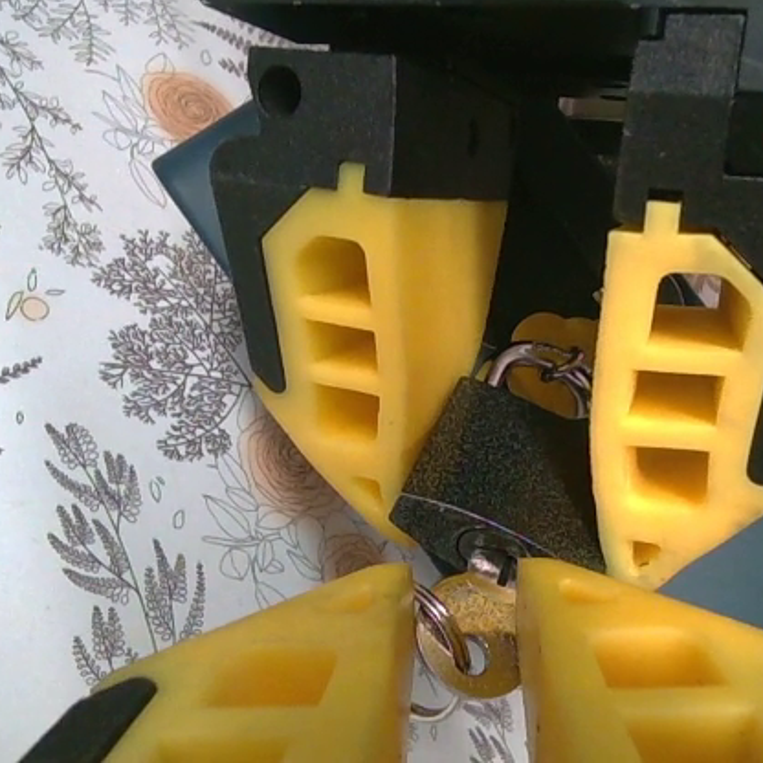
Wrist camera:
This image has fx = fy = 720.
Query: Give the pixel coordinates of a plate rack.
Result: The camera can't see the plate rack from here.
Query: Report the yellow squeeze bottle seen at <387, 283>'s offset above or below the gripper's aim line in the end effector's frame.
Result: I can't answer that: there isn't a yellow squeeze bottle in the photo.
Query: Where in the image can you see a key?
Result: <485, 639>
